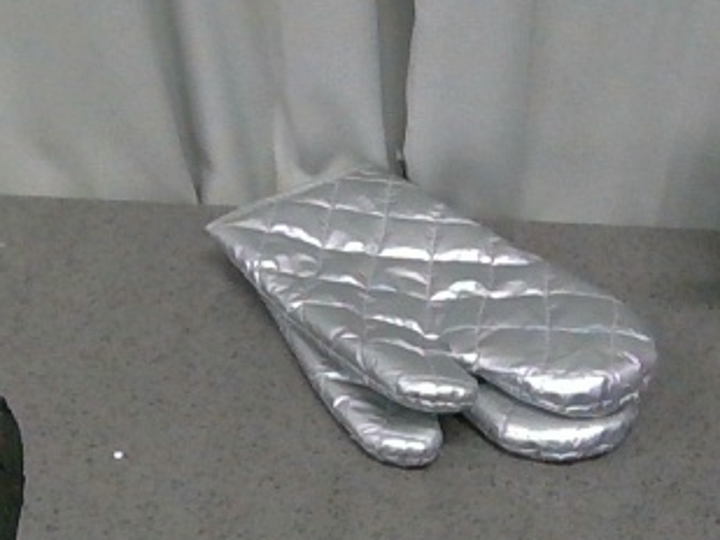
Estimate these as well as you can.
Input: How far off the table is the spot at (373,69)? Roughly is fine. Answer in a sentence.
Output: Its height is 11 cm.
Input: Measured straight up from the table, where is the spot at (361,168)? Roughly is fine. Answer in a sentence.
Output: Its height is 4 cm.
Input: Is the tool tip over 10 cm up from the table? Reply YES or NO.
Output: YES
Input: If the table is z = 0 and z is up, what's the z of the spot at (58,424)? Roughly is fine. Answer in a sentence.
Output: Its height is 0 cm.
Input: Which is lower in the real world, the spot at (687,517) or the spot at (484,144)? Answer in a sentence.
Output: The spot at (687,517) is lower.
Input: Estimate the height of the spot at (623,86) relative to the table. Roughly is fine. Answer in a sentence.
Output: Its height is 11 cm.
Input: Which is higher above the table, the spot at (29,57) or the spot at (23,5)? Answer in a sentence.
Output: The spot at (23,5) is higher.
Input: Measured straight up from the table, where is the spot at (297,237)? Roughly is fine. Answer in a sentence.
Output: It's 4 cm up.
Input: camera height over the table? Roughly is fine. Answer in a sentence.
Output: The camera is at 36 cm.
